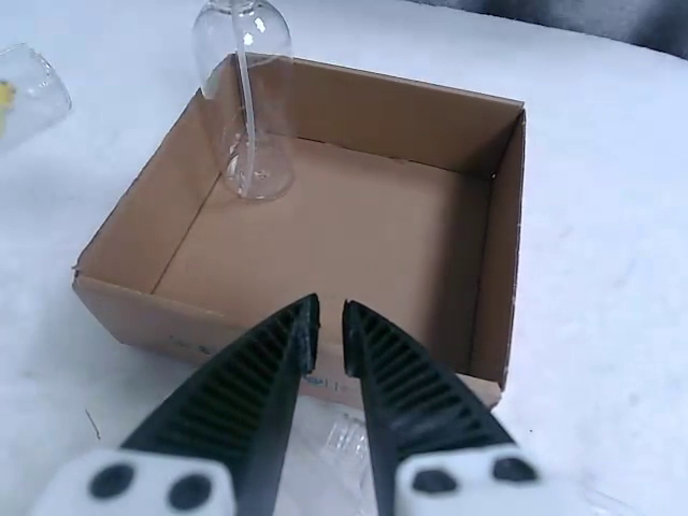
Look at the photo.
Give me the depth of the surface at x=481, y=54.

376 mm

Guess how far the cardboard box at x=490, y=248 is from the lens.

246 mm

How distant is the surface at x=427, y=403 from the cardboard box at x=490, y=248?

165 mm

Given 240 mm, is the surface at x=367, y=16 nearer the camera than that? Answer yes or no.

No

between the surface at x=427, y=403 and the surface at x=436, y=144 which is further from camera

The surface at x=436, y=144

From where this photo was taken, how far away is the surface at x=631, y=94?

357 mm

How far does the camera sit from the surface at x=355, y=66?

361 mm

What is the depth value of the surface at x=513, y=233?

211 mm

